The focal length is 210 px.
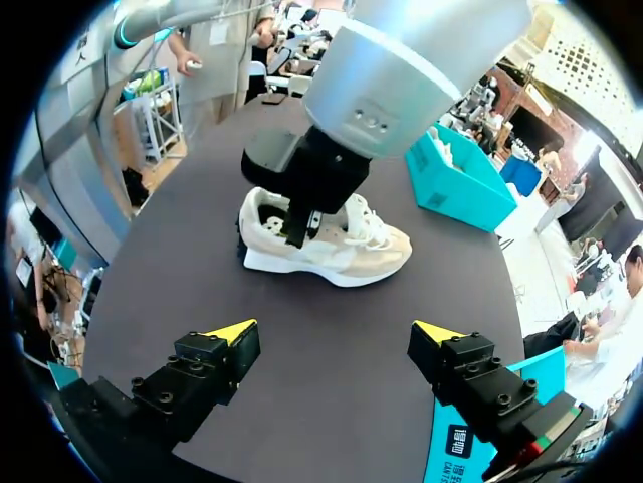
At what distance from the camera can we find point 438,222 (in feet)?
1.633

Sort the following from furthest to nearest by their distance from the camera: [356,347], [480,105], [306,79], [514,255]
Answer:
[480,105] > [514,255] > [306,79] > [356,347]

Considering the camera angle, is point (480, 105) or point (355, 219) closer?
point (355, 219)

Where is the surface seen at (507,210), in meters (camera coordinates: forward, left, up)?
(0.458, -0.502, 0.107)

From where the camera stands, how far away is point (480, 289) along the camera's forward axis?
411 mm

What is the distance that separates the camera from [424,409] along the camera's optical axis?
248mm

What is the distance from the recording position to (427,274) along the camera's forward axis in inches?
15.68

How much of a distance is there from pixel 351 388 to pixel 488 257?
502mm

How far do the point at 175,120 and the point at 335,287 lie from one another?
2344 millimetres

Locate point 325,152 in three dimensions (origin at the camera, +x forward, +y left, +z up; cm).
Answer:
(15.6, 0.8, 7.5)

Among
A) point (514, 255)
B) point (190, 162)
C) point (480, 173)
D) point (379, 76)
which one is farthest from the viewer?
point (514, 255)

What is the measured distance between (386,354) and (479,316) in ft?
0.820

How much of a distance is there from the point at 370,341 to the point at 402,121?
295 millimetres

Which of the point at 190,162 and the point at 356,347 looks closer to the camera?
the point at 356,347

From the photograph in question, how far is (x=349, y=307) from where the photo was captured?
0.326 meters

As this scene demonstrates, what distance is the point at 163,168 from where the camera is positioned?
1351 millimetres

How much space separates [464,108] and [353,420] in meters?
5.407

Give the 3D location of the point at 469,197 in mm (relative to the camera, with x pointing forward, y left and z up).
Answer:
(453, -344, 128)

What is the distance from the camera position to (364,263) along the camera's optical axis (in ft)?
1.034

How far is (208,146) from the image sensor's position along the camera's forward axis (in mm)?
474

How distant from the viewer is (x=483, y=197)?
0.442 metres

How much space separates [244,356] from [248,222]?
0.661ft

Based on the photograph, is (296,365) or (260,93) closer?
(296,365)
